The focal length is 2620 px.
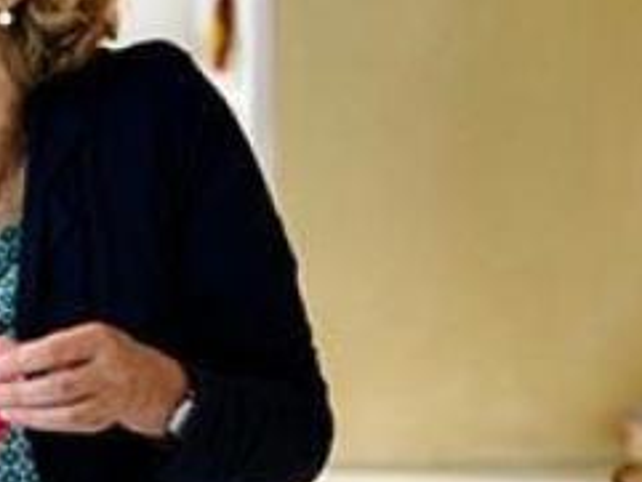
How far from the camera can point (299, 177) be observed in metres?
2.74

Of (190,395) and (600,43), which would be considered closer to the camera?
(190,395)

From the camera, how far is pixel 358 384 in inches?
110

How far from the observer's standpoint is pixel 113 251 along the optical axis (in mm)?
1893

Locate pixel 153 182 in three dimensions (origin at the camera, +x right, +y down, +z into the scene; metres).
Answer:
(-0.12, -0.04, 1.91)

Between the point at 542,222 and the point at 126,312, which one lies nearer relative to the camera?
the point at 126,312

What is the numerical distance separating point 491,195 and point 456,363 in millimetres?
184

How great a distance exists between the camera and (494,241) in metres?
2.77

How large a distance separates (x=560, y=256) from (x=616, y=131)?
0.48 ft

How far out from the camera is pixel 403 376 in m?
2.78

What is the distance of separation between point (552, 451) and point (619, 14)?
0.47 meters

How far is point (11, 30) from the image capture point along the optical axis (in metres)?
1.95

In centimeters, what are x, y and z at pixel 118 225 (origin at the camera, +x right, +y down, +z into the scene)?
(-15, -1, 189)

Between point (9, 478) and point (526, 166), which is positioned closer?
point (9, 478)

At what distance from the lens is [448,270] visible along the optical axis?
9.08 feet

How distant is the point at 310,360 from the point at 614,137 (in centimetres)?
90

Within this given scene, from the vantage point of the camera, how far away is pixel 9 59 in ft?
6.38

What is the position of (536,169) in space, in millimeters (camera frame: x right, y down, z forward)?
(227, -76, 2755)

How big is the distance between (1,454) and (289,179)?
911 mm

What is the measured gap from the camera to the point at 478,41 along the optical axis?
8.96 ft

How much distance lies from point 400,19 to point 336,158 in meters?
0.16
